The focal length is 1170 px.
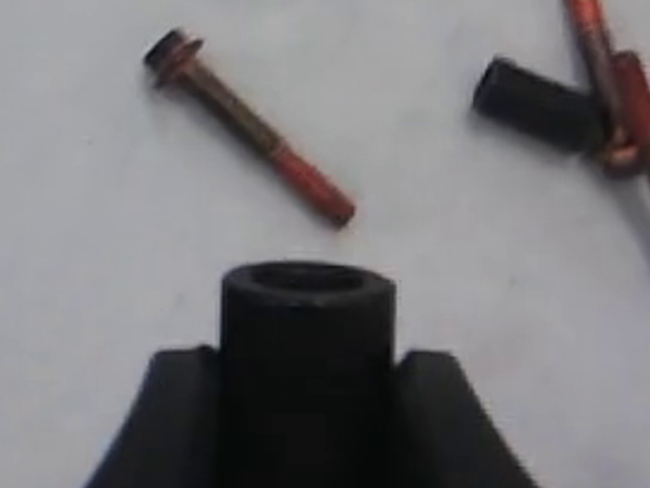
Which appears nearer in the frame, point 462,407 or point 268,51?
point 462,407

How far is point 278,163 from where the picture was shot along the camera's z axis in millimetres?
337

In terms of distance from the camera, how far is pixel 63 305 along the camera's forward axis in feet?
1.091

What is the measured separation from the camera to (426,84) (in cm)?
35.3

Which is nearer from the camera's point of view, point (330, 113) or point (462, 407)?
point (462, 407)

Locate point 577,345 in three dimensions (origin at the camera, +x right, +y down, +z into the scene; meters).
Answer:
(0.073, 0.029, 0.352)

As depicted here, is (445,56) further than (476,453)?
Yes

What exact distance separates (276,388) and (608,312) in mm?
262

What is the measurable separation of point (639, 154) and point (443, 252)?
64 mm

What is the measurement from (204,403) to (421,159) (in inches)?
9.90

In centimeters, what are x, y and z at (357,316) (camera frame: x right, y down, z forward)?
(0.3, 0.6, 10.8)

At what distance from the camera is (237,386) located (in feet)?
0.357

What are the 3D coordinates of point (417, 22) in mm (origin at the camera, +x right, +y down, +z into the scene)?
(28, -67, 354)

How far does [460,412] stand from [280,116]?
249 millimetres

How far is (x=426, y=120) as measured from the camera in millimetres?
352

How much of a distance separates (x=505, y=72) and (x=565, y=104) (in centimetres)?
1.9

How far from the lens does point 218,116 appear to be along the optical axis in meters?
0.336

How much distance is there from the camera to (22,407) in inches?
12.95

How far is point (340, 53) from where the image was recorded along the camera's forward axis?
35.0cm

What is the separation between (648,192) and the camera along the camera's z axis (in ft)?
1.177
